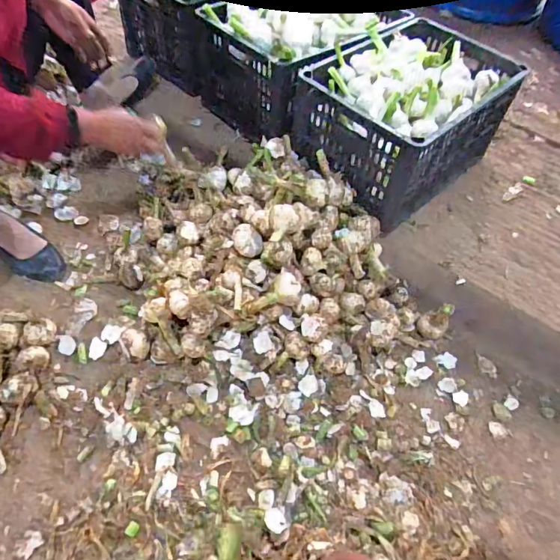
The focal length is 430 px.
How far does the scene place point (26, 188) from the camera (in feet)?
3.421

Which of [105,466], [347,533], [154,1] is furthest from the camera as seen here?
[154,1]

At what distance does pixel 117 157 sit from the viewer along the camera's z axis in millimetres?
1158

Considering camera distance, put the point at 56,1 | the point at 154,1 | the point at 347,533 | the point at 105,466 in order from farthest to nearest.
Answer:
1. the point at 154,1
2. the point at 56,1
3. the point at 105,466
4. the point at 347,533

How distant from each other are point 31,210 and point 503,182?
1.123 metres

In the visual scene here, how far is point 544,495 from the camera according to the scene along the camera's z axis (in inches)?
29.81

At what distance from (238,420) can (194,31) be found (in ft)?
2.979

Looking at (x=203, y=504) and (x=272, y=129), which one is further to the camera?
(x=272, y=129)

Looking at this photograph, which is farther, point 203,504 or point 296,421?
point 296,421

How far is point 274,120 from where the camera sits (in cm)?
96.8

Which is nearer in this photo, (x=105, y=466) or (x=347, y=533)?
(x=347, y=533)

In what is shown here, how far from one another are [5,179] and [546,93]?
59.42 inches

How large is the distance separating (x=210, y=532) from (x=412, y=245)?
0.646m

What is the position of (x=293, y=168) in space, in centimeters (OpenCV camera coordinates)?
(2.9, -23.3, 90.5)

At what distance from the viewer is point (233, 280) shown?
2.624 feet

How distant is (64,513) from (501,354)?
0.851 m

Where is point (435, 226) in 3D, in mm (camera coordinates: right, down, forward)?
(335, -115, 936)

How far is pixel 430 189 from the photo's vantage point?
0.966m

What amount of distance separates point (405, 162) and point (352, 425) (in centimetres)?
48.9

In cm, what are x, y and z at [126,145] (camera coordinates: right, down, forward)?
(-30.1, -26.3, 85.0)

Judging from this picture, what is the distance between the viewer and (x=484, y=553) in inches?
27.48

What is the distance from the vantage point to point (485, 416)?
0.823 m

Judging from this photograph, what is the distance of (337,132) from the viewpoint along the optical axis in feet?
2.825
